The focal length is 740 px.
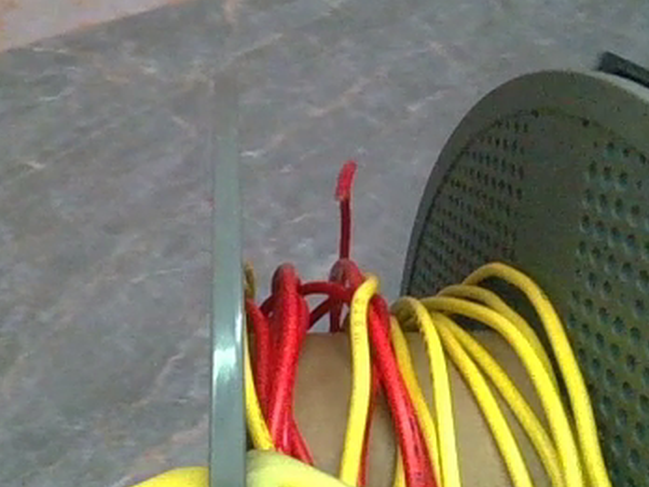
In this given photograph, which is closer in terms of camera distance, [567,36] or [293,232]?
[293,232]

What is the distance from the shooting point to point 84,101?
492mm

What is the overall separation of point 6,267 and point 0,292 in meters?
0.02

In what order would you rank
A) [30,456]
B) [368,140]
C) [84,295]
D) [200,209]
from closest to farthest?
[30,456] < [84,295] < [200,209] < [368,140]

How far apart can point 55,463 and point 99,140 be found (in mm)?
211

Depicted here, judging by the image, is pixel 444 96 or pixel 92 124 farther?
pixel 444 96

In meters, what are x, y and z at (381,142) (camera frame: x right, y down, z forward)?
(0.038, -0.069, 0.510)

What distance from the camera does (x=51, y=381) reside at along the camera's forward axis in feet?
1.33

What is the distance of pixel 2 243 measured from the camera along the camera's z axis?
0.44 m

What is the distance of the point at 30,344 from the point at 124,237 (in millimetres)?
86

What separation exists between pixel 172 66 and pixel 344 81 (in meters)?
0.12

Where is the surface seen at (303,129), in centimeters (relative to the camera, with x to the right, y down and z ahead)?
(-1.6, -7.8, 50.6)

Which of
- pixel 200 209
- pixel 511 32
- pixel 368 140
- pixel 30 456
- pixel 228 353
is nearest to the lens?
pixel 228 353

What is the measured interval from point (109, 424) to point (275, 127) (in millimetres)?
225

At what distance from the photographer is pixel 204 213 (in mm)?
467

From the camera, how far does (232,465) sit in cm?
6.8

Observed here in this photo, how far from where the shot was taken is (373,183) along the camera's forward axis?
1.624ft

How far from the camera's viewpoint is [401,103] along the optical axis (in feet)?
1.73

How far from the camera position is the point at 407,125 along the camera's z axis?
519 millimetres

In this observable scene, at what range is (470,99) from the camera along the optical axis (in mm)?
536

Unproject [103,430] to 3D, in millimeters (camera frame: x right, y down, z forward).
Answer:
(-123, 104, 399)

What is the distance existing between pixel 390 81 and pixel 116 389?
0.29 metres

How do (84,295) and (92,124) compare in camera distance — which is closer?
(84,295)
